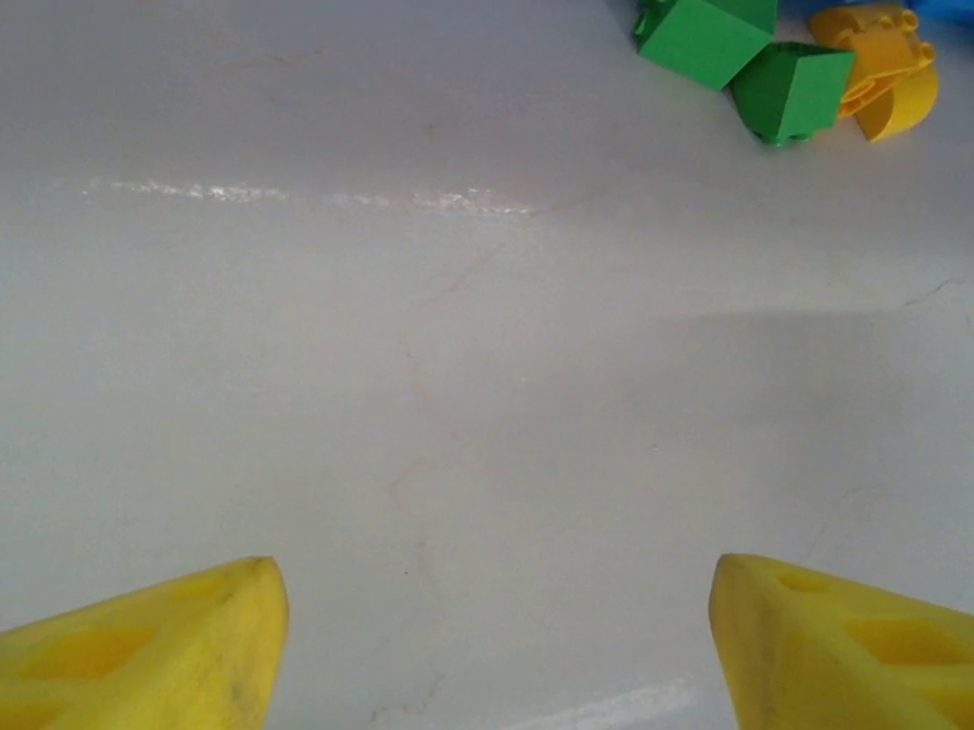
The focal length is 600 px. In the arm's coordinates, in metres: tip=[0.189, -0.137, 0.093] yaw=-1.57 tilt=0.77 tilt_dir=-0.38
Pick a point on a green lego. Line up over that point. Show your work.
Green lego: pixel (789, 90)
Spot straight below the gripper: (402, 558)
Offset right in the image ~ 0.134 m
Offset up in the image ~ 0.162 m
Image right, in the arm's axes = (cos(yaw), sin(yaw)) = (cos(-1.57), sin(-1.57)) = (0.001, -1.000)
Image up, in the arm's axes = (-sin(yaw), cos(yaw)) = (1.000, 0.001)
Move = offset right * image right + offset up * image up = 0.134 * (0.001, -1.000) + 0.162 * (1.000, 0.001) = (0.162, -0.134) m
New position = tip + move = (0.189, -0.137) + (0.162, -0.134) = (0.351, -0.271) m
Length of the move = sqrt(0.162**2 + (-0.134)**2) = 0.210 m
Already lined up (within 0.02 m)? 0.210 >= 0.02, so no
